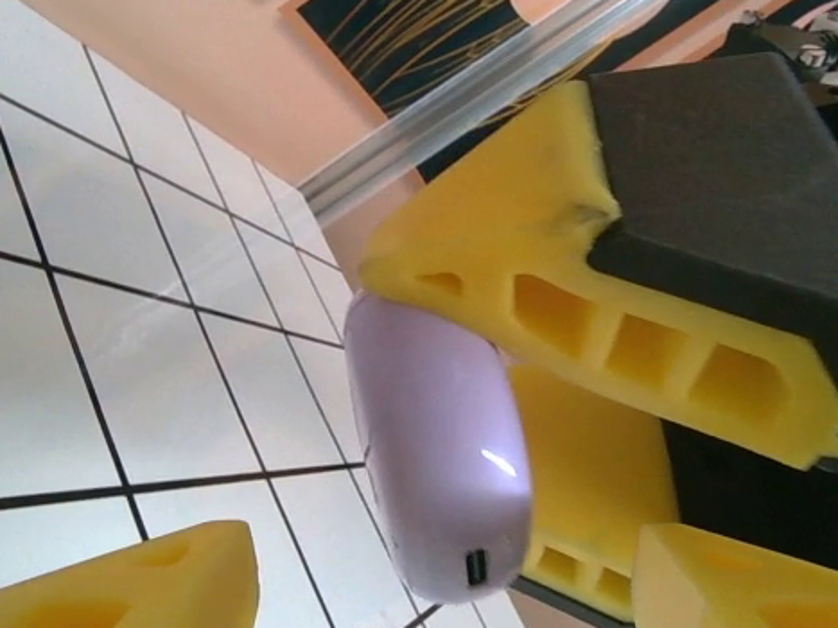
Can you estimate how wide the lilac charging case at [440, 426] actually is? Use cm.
Somewhere near 2.0 centimeters.
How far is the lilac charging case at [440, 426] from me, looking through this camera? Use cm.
Somewhere near 8.9 centimeters.
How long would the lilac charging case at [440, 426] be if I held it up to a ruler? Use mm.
It's 40 millimeters long.
